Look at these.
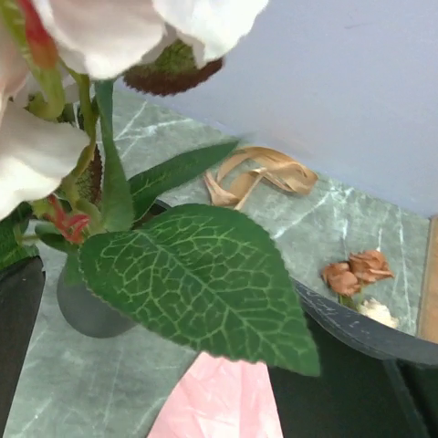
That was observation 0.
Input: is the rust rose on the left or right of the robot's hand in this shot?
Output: right
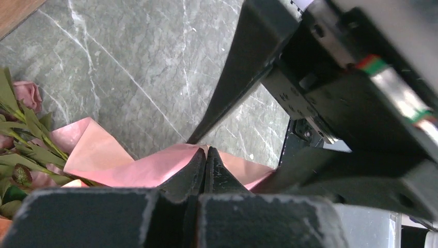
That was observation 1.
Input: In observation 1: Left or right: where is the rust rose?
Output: left
